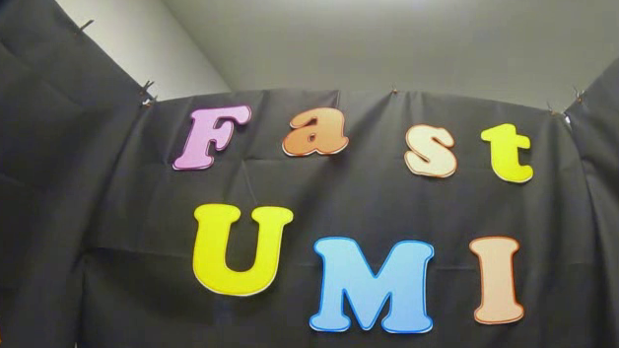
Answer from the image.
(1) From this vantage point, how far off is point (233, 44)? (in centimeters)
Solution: about 260.4 cm
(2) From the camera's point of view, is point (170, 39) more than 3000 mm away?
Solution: no
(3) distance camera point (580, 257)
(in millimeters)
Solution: about 688 mm
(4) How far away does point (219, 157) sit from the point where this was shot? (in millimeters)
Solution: about 1227 mm
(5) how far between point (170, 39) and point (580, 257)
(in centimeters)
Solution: about 297.2 cm
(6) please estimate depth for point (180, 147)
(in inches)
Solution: about 50.8 in
